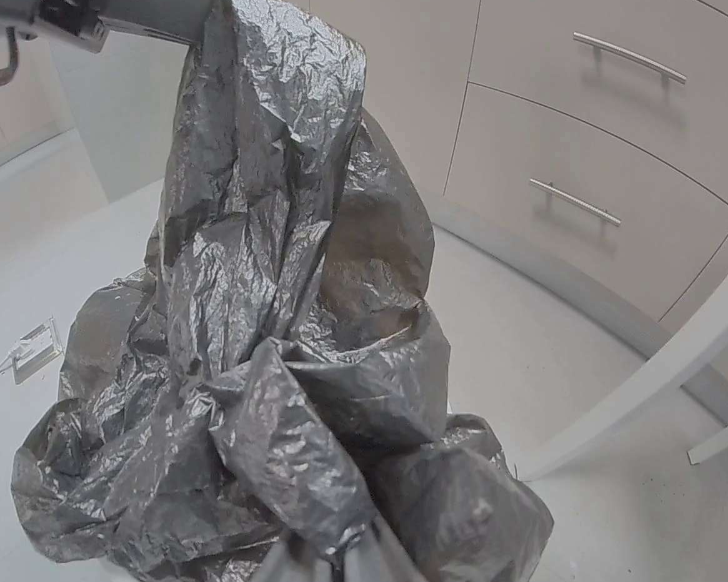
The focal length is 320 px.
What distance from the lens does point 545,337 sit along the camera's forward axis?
0.55 meters

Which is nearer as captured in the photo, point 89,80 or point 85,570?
point 85,570

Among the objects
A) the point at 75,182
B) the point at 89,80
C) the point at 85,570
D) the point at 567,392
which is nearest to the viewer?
the point at 85,570

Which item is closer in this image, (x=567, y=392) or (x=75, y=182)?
(x=567, y=392)

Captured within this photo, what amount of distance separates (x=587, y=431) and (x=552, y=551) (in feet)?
0.62

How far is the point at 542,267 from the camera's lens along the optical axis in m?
0.62

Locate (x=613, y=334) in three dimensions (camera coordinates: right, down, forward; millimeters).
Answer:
(506, 75, 567)

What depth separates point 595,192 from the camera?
0.44 metres

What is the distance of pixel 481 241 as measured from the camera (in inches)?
27.48

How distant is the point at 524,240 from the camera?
0.57 metres

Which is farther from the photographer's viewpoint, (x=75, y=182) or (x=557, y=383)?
(x=75, y=182)

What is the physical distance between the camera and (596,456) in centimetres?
39.5

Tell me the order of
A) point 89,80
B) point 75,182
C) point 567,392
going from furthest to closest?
point 75,182, point 89,80, point 567,392

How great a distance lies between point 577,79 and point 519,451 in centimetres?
52.2

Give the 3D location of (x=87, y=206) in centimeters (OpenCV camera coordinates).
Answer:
(-84.8, -28.8, 78.8)

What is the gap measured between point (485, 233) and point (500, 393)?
1.146ft

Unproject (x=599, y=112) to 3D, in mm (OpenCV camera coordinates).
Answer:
(333, -253, 376)

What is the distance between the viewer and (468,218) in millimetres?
686

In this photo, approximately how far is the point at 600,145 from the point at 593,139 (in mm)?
12

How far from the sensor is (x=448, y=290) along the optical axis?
0.61m

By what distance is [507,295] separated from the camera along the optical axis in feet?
2.02

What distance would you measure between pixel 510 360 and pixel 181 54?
112.7 cm

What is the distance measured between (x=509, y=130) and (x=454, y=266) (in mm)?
279
